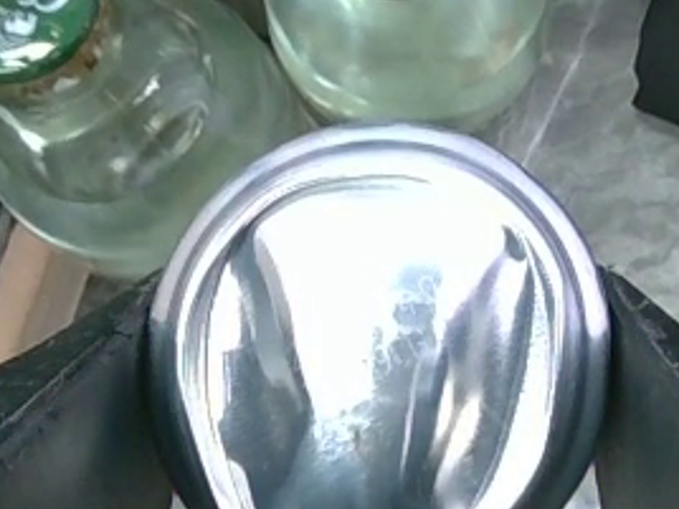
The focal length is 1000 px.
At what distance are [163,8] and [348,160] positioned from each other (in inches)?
3.47

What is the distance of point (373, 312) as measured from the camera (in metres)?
0.119

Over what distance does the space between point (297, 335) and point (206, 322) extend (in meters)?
0.011

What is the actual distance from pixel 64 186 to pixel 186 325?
0.082 metres

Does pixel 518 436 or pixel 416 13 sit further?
pixel 416 13

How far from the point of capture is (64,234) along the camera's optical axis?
0.671ft

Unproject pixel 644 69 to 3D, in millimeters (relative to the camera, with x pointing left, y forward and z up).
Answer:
(-91, 289, 55)

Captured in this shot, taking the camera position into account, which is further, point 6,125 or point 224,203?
point 6,125

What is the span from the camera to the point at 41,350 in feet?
0.378

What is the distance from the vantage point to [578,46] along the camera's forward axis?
316 mm

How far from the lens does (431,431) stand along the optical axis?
117mm

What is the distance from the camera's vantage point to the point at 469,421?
0.383 feet

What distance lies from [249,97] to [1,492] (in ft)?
0.440

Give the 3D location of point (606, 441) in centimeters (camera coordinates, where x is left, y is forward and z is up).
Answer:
(-3.6, 13.5, -2.5)

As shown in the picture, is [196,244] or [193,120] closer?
[196,244]

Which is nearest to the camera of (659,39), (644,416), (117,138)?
(644,416)

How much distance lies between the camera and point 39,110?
0.559 ft

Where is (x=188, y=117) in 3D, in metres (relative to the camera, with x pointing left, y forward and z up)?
(0.029, 0.197, 0.027)

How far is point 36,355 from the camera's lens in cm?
11.3

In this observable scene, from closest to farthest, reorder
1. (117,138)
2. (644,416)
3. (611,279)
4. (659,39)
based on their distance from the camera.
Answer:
(644,416) → (611,279) → (117,138) → (659,39)

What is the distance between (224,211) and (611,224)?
206 millimetres

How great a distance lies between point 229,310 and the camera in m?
0.122

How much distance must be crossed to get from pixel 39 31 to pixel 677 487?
0.368 feet
